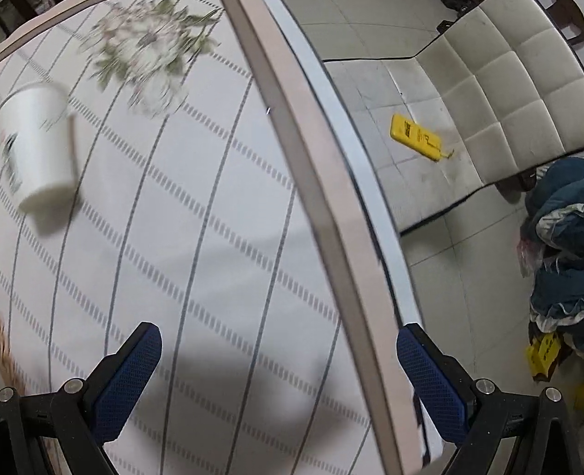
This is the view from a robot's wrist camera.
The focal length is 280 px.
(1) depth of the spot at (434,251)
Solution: The spot at (434,251) has a depth from the camera of 1065 mm.
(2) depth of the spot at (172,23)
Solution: The spot at (172,23) has a depth from the camera of 208 mm.
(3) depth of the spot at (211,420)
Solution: The spot at (211,420) has a depth from the camera of 182 mm.
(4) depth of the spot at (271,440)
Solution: The spot at (271,440) has a depth from the camera of 189 mm.
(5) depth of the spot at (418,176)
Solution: The spot at (418,176) has a depth from the camera of 585 mm.
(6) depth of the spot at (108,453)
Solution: The spot at (108,453) has a depth from the camera of 156 mm.
